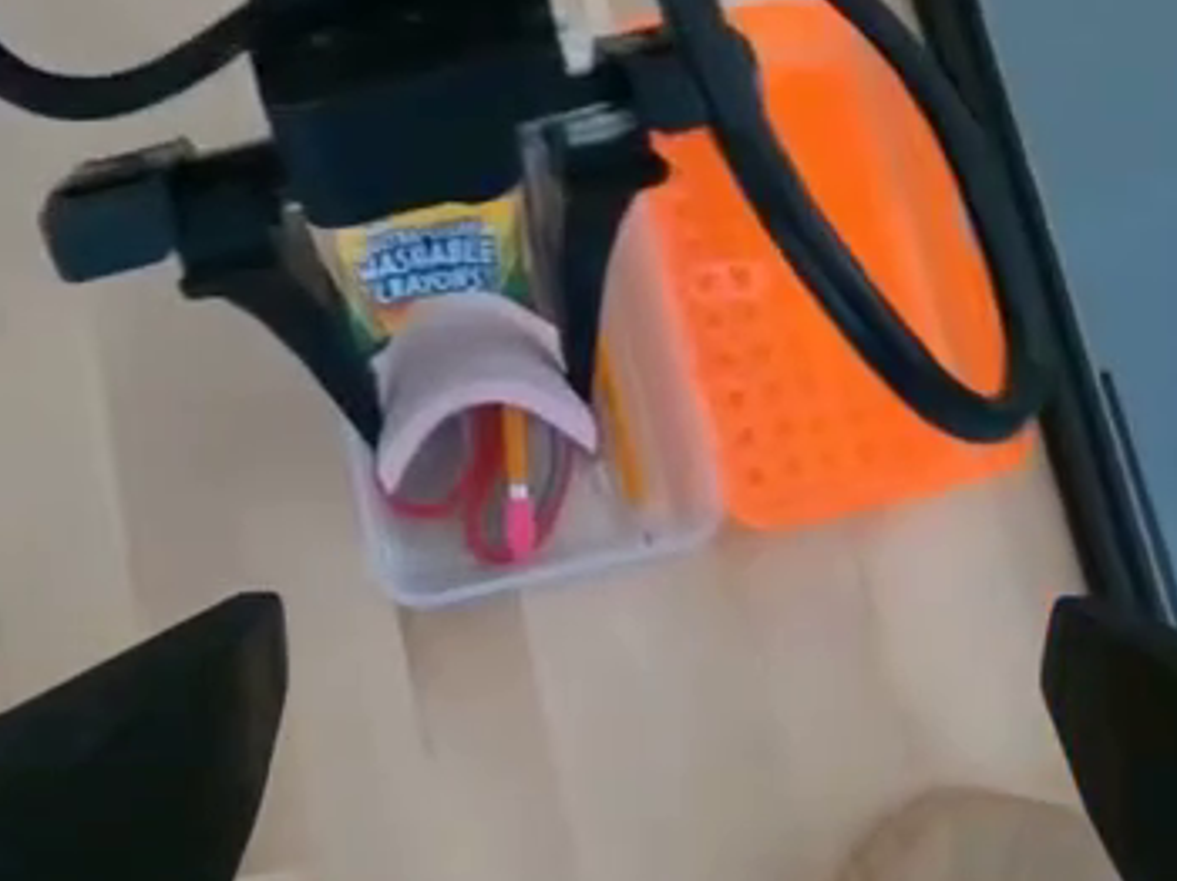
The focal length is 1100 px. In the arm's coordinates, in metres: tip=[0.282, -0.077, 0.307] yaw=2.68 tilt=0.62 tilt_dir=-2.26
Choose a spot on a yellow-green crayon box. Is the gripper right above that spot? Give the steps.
Yellow-green crayon box: pixel (411, 263)
Going straight down, the gripper lands at: (447, 707)
Offset right in the image ~ -0.020 m
Offset up in the image ~ 0.159 m
Image right, in the arm's axes = (cos(yaw), sin(yaw)) = (cos(2.68), sin(2.68)) = (-0.895, 0.445)
Image up, in the arm's axes = (-sin(yaw), cos(yaw)) = (-0.445, -0.895)
Move = offset right * image right + offset up * image up = -0.020 * (-0.895, 0.445) + 0.159 * (-0.445, -0.895) = (-0.053, -0.151) m
New position = tip + move = (0.282, -0.077) + (-0.053, -0.151) = (0.229, -0.228) m
Distance to move = sqrt((-0.053)**2 + (-0.151)**2) = 0.160 m
Lined up (within 0.02 m)? 0.160 >= 0.02, so no
